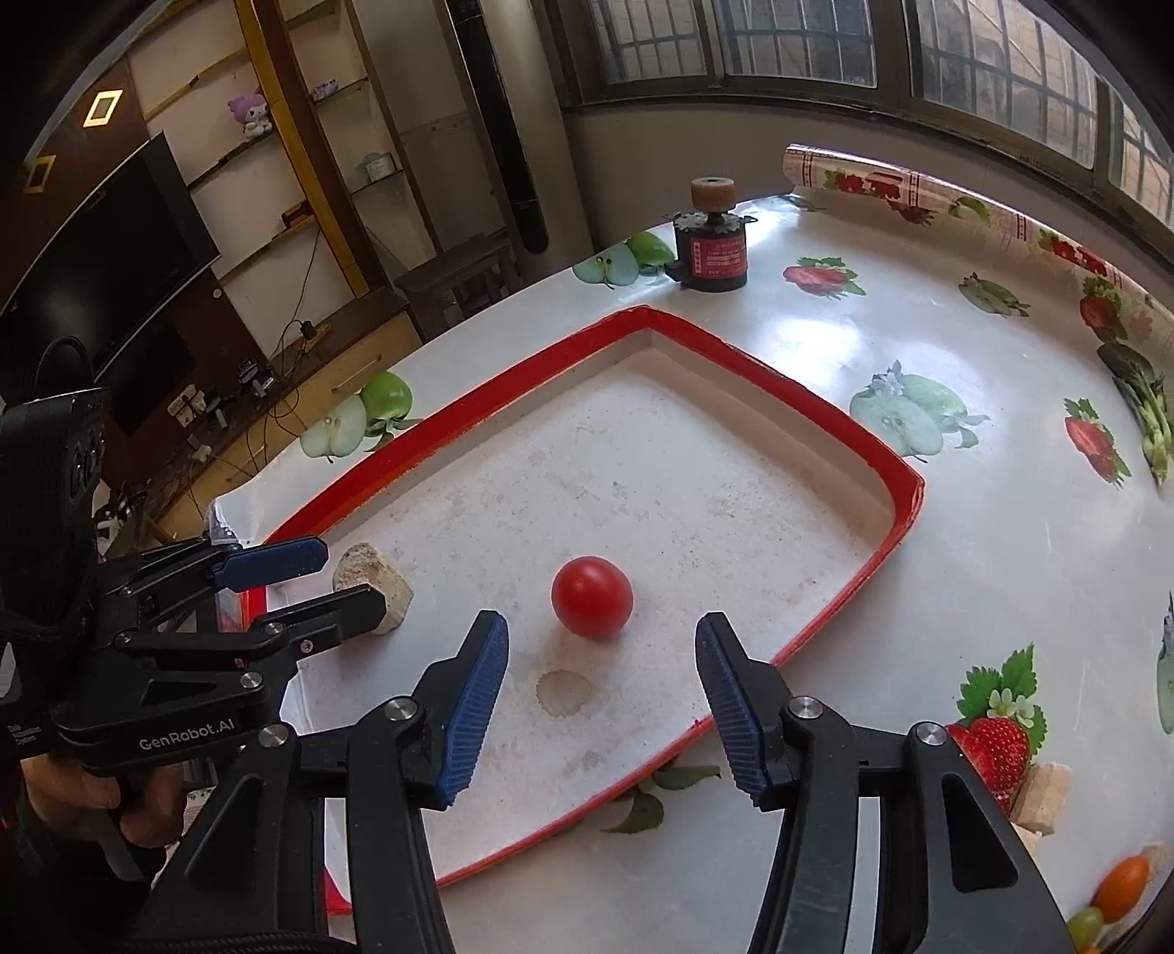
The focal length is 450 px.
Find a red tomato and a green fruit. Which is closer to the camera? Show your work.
Red tomato: pixel (588, 594), depth ≈ 15.6 cm
Green fruit: pixel (385, 395), depth ≈ 29.5 cm
Compare the depths: 15.6 < 29.5
Answer: red tomato
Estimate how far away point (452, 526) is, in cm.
22.5
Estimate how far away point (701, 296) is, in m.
0.324
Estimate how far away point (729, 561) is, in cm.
18.4
